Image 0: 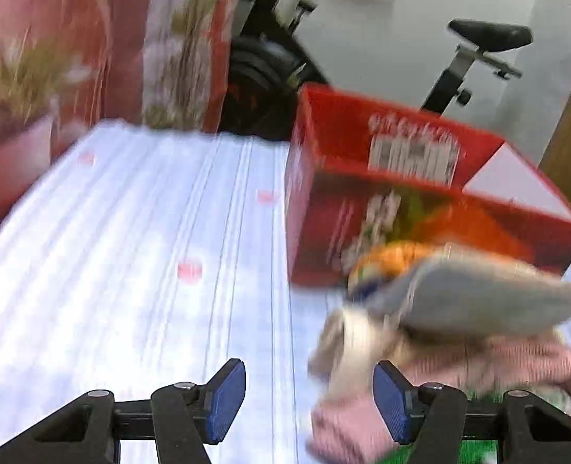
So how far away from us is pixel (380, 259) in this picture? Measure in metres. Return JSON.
{"estimate_m": 0.300}
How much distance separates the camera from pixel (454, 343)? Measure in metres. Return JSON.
{"estimate_m": 0.275}
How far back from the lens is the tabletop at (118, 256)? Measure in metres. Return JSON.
{"estimate_m": 0.360}
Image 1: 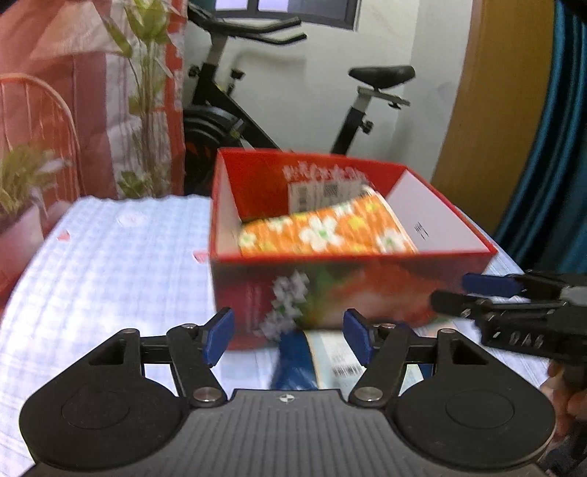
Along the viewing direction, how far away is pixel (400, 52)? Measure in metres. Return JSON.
{"estimate_m": 0.938}
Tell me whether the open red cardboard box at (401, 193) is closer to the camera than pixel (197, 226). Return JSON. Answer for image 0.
{"estimate": true}
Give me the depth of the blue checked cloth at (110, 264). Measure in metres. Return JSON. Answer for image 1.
{"estimate_m": 0.329}
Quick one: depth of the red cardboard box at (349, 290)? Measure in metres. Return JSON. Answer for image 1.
{"estimate_m": 0.228}
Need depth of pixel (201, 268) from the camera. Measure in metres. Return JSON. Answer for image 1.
{"estimate_m": 0.353}
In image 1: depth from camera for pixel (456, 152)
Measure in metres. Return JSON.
{"estimate_m": 0.646}
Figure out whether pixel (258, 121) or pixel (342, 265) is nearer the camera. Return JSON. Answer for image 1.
{"estimate": "pixel (342, 265)"}
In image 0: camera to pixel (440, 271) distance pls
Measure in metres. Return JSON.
{"estimate_m": 0.196}
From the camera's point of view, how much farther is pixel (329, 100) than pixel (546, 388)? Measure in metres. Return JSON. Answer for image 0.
{"estimate_m": 0.215}
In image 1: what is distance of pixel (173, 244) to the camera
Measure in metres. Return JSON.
{"estimate_m": 0.383}
